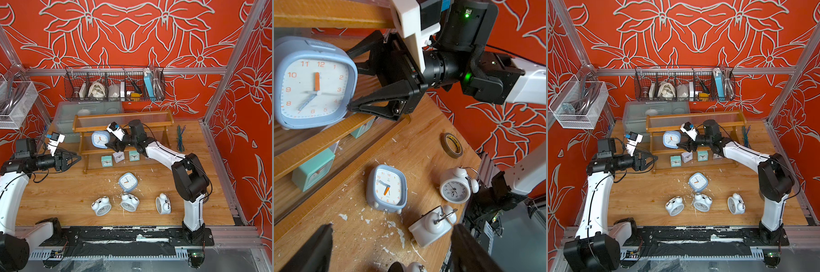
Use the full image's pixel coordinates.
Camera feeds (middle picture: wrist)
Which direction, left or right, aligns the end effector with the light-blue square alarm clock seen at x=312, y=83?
left

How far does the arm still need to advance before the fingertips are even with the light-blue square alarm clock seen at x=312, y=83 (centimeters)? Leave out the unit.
13.3

